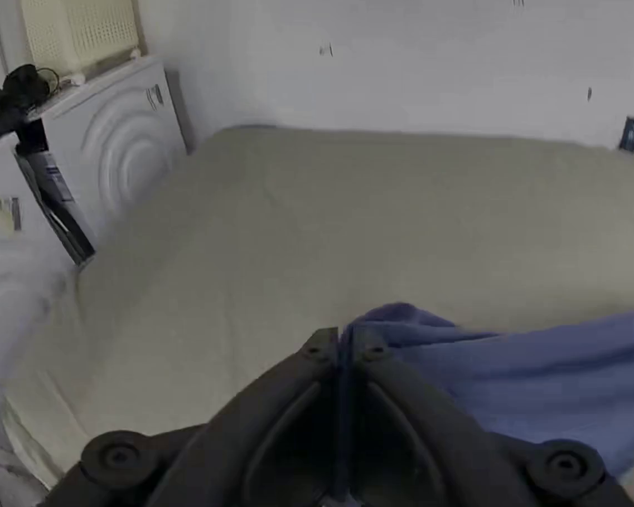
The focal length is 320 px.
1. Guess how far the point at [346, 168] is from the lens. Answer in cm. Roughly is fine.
82
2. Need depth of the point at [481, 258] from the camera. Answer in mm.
542
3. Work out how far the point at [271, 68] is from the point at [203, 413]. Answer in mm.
1059
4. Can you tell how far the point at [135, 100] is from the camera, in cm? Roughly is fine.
85
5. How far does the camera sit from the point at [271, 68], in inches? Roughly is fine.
39
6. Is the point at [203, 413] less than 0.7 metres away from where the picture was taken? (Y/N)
Y
